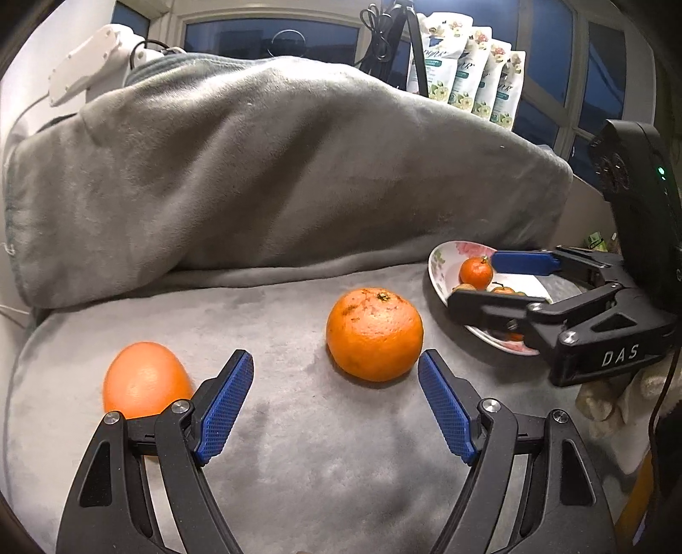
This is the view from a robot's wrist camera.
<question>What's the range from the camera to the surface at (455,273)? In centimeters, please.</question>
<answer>Approx. 28.6 cm</answer>
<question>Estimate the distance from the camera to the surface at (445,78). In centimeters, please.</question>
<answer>Approx. 31.7 cm</answer>
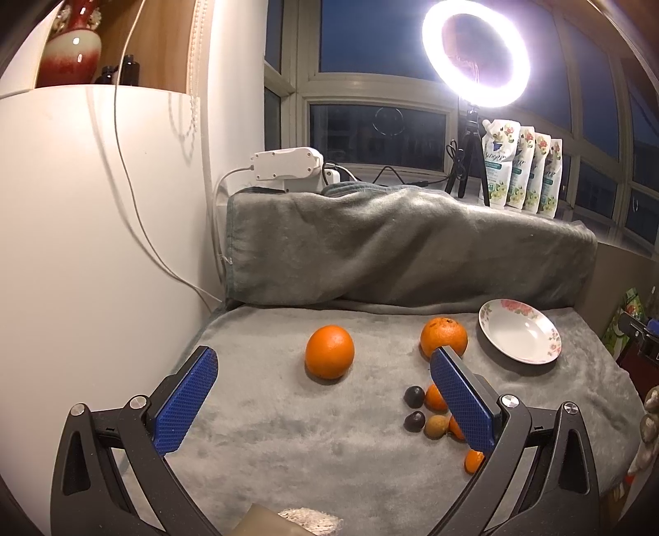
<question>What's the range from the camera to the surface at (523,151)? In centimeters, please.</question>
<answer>Approx. 43.8 cm</answer>
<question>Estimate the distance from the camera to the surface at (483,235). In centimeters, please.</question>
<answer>Approx. 36.3 cm</answer>
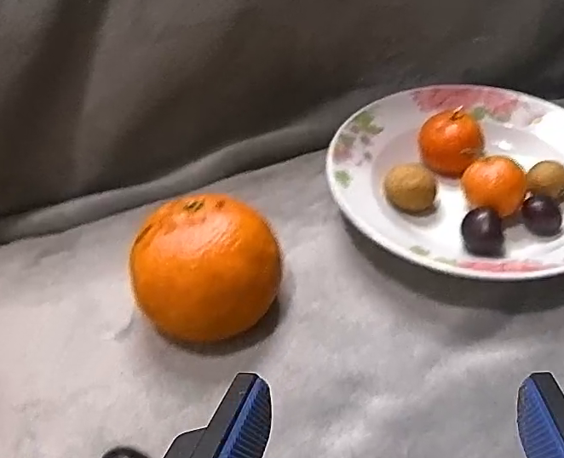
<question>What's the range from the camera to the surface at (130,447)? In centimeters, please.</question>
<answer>Approx. 20.6 cm</answer>
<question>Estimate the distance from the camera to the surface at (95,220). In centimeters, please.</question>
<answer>Approx. 32.4 cm</answer>
